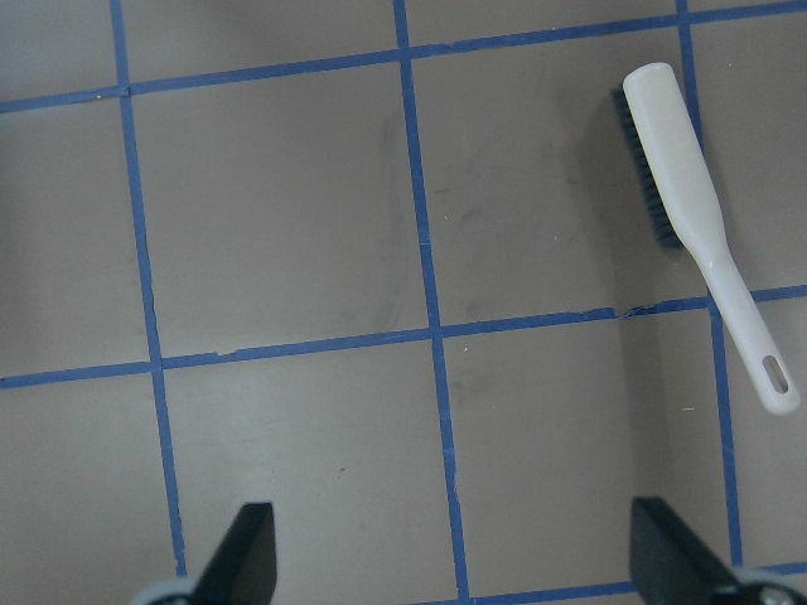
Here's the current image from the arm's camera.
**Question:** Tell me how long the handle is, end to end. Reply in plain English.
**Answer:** Roughly 12.0 centimeters.

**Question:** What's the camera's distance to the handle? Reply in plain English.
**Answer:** Around 41.1 centimeters.

